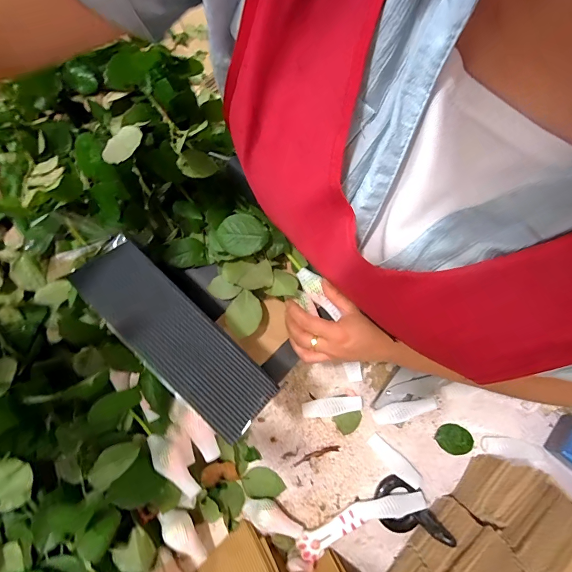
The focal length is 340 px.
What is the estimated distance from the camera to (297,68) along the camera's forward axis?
182 mm

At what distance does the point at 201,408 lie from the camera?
0.941 ft

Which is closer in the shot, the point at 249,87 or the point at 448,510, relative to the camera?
the point at 249,87

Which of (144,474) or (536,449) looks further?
(536,449)

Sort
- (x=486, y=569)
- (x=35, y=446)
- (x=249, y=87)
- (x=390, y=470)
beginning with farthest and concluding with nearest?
(x=390, y=470), (x=35, y=446), (x=486, y=569), (x=249, y=87)

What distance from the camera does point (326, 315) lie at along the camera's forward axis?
42.9cm

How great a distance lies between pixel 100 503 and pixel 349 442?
0.322 meters

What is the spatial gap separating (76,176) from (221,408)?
0.433m

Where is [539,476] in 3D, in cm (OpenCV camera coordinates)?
(29.1, 21.8, 38.5)

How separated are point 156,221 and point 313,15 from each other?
377 millimetres

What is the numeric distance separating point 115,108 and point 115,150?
0.382 ft

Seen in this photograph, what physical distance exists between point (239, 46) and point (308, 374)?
1.405 feet

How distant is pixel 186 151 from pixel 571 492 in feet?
2.442

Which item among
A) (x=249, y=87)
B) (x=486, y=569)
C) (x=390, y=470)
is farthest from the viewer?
(x=390, y=470)

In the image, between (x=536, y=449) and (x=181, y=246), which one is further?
(x=536, y=449)

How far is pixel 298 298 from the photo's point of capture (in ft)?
1.339

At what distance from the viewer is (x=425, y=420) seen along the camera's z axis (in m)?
0.502

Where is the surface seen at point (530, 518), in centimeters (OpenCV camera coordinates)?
(25.1, 24.0, 34.6)

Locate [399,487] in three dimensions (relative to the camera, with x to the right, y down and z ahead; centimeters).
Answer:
(16.0, 28.5, 47.5)

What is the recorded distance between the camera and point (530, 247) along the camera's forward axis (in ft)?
0.570

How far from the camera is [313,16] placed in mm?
162

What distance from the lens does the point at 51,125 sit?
0.475 metres

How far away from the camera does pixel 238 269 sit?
0.416 m
